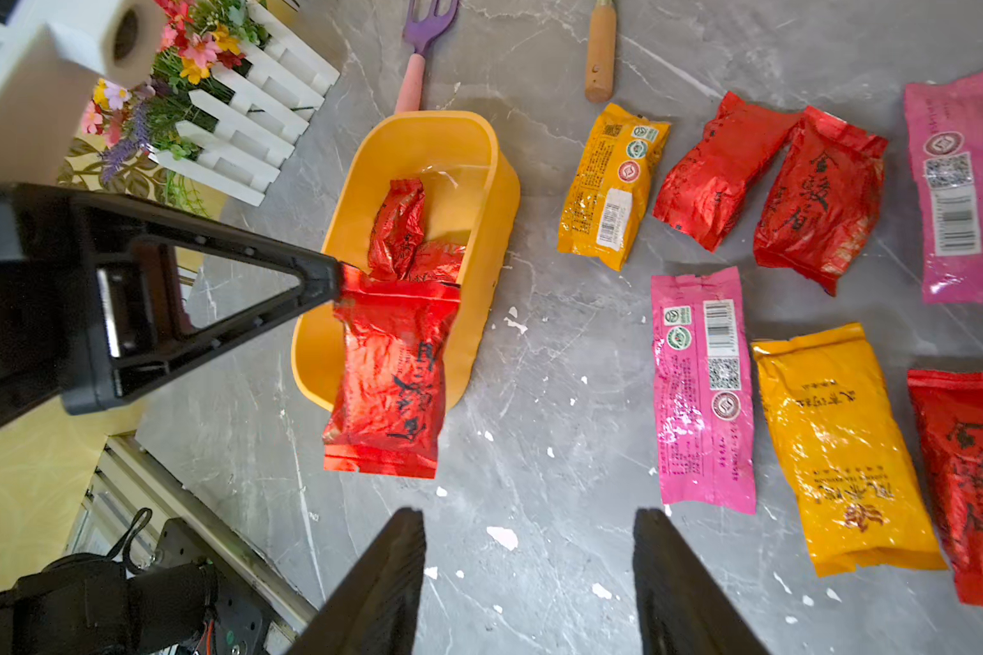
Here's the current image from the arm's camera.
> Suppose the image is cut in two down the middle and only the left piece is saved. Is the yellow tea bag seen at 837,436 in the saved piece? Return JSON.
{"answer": "no"}
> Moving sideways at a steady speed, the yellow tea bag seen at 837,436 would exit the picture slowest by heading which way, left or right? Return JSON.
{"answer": "left"}
